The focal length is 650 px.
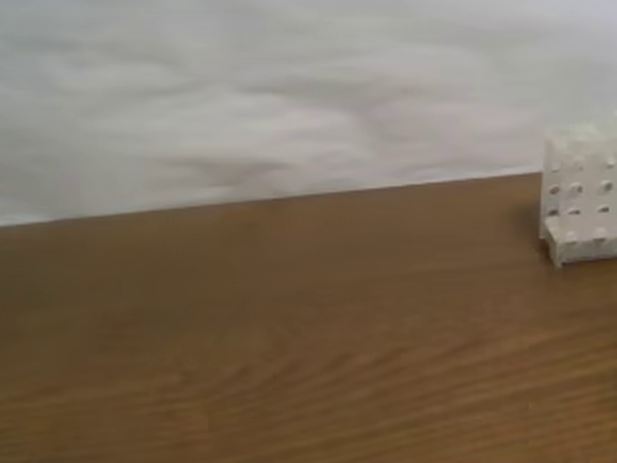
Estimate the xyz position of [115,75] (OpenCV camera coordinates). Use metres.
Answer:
(-0.166, -0.136, 0.599)

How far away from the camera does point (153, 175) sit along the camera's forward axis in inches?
25.27

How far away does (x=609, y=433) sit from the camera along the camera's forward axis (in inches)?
12.47

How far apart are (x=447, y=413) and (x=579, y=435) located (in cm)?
7.1

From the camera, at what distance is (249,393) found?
0.388 m

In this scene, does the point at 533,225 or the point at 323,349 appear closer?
the point at 323,349

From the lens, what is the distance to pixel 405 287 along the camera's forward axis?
1.547 ft

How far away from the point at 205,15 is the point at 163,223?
190 millimetres

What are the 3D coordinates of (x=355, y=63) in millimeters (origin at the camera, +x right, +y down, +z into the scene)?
(44, -150, 590)

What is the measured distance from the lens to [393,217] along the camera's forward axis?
58.0cm

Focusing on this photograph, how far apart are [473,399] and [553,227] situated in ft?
0.553

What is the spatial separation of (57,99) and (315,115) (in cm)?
22.8

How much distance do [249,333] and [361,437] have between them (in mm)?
130

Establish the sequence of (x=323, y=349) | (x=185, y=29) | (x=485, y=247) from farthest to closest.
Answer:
(x=185, y=29)
(x=485, y=247)
(x=323, y=349)

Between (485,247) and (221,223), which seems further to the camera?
(221,223)

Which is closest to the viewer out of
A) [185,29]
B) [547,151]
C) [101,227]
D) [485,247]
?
[547,151]

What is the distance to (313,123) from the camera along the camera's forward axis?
2.023ft

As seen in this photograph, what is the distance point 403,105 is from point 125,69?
0.814 ft

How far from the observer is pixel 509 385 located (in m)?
0.362

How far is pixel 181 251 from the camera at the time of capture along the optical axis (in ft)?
1.875

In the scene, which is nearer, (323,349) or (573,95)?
(323,349)

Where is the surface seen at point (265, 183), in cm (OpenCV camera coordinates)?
(-3.9, -4.6, 64.4)

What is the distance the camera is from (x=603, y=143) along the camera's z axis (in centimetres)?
43.6
